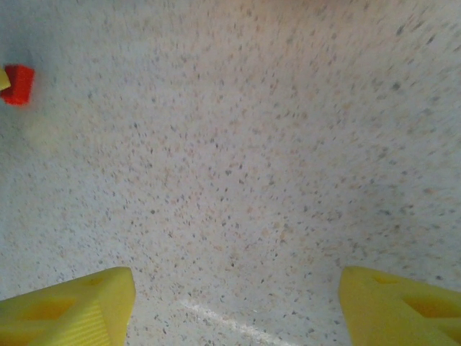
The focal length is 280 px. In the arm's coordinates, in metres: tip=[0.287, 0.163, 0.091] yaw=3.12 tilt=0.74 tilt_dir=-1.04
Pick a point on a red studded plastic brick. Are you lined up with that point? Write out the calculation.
Red studded plastic brick: pixel (16, 95)
Spot straight below the gripper: (296, 252)
Error right in the picture ≈ -0.293 m
Error up in the picture ≈ 0.155 m
Picture right, in the arm's axes = (cos(yaw), sin(yaw)) = (cos(3.12), sin(3.12)) = (-1.000, 0.022)
Picture up, in the arm's axes = (-sin(yaw), cos(yaw)) = (-0.022, -1.000)
Move = error right * picture right + error up * picture up = -0.293 * (-1.000, 0.022) + 0.155 * (-0.022, -1.000) = (0.290, -0.161) m
Target = tip + move = (0.287, 0.163) + (0.290, -0.161) = (0.577, 0.002) m
Length of the move = sqrt(0.290^2 + (-0.161)^2) = 0.332 m
Lined up (within 0.02 m)? 0.332 >= 0.02, so no
